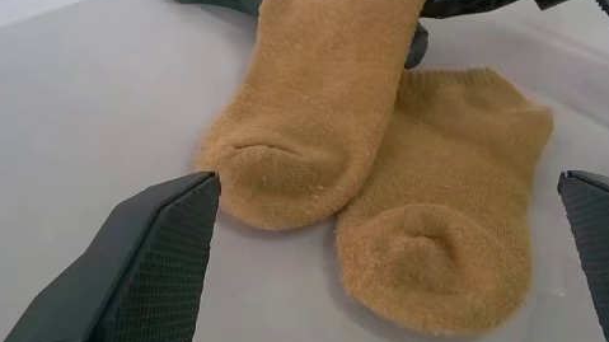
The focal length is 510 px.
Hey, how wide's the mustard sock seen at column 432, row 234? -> Roughly 7.0 cm.
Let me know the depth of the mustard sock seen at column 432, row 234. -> Maybe 18.1 cm.
